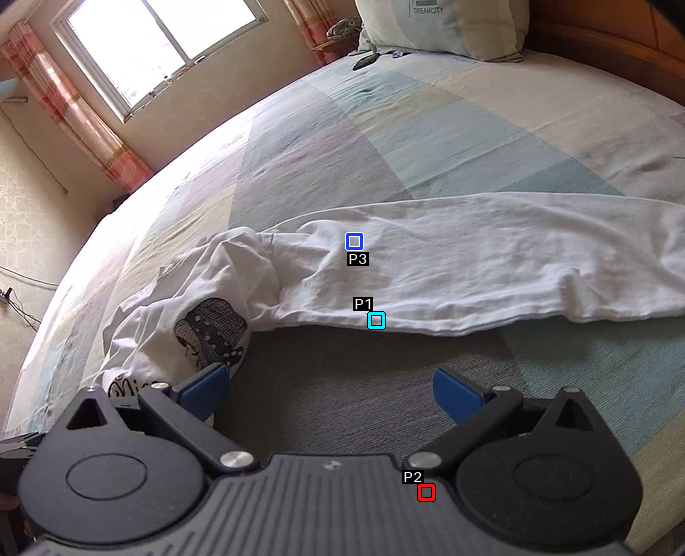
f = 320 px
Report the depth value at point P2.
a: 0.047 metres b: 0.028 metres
a: 0.047 metres
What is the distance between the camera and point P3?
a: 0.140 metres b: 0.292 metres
b: 0.292 metres
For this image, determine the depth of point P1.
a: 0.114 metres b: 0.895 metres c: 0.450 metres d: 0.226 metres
d: 0.226 metres
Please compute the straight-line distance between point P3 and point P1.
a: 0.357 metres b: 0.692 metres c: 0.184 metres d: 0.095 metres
d: 0.095 metres
